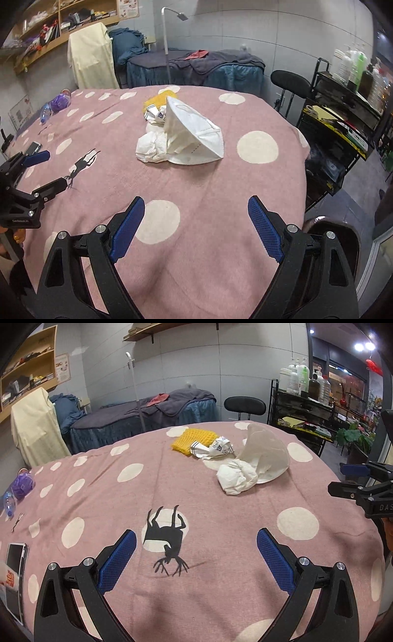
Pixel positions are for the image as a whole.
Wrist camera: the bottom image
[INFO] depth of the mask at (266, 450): 23 cm
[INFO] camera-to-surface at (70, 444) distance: 134 cm
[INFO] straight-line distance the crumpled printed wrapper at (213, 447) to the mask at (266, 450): 11 cm
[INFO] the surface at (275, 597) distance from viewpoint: 11 cm
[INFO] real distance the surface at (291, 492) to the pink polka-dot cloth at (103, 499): 36 cm
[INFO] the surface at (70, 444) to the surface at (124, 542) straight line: 207 cm
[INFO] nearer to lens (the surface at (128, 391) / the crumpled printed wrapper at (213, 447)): the crumpled printed wrapper at (213, 447)
